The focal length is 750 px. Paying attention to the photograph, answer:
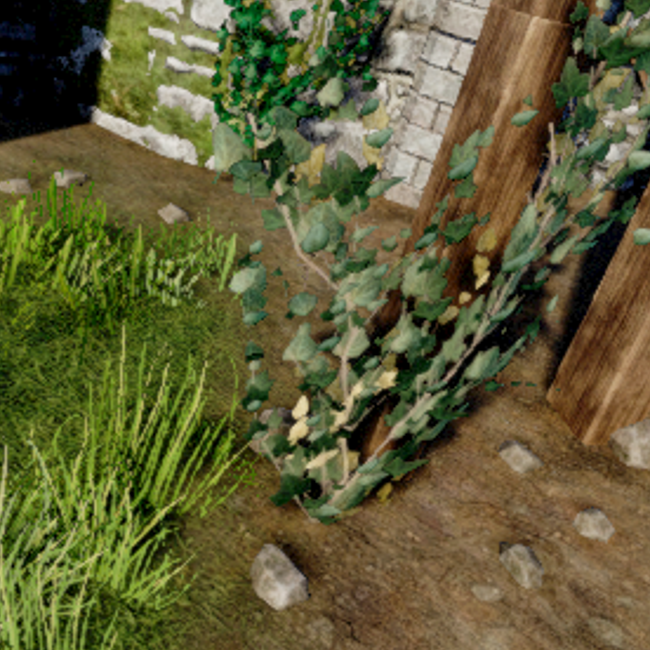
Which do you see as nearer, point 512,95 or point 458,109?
point 512,95

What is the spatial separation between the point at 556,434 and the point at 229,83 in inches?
145

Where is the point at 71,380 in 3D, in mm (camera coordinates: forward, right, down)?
(3452, -1188, 245)

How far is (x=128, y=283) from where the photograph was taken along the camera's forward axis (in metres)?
4.29

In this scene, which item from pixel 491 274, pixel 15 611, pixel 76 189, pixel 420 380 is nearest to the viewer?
pixel 15 611

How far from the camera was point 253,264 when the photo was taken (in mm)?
2199

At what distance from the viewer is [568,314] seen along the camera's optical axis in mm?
5351

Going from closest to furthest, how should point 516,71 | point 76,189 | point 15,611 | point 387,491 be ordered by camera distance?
point 15,611, point 516,71, point 387,491, point 76,189

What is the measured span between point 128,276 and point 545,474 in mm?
2481

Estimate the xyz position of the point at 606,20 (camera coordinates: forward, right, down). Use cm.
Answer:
(642, 235, -261)

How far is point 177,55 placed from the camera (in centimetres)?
594

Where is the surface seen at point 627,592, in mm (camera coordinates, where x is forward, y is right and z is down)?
(3351, 1182, 1036)

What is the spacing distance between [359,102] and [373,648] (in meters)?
4.67

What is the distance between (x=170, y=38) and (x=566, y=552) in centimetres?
471

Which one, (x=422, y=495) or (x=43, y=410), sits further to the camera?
(x=422, y=495)

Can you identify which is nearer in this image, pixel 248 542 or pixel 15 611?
pixel 15 611

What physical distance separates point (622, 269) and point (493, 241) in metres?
1.46

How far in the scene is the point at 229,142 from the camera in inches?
80.1

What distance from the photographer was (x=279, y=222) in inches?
87.2

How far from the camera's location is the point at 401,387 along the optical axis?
280cm

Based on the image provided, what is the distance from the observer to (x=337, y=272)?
7.65 feet

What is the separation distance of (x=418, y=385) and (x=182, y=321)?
1.73m

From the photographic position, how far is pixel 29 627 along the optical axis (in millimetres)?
2270
